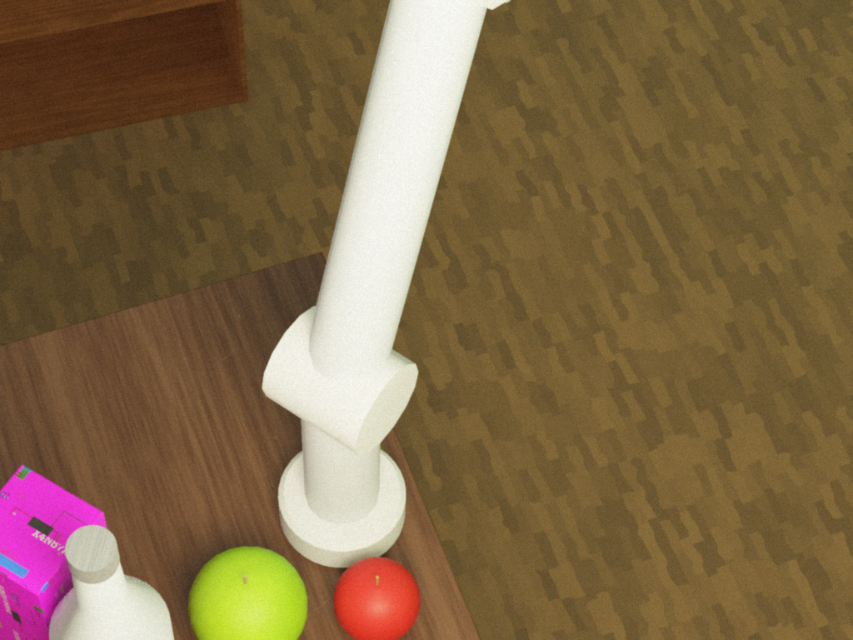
> Would you say point (306, 471) sits under 92 cm away from the camera?
a) No
b) Yes
a
> Which is more close to camera, point (495, 182) or point (376, 636)?
a) point (495, 182)
b) point (376, 636)
b
> From where the camera is, is point (526, 601) the more distant one compared to point (279, 589)?
a) No
b) Yes
b
> What is the true 3D distance from point (496, 386) to point (279, 512)?
a) 340 cm
b) 96 cm
c) 180 cm
d) 51 cm
b
> What's the camera depth reading for point (496, 386)?
a) 66 cm
b) 104 cm
c) 163 cm
d) 256 cm
d
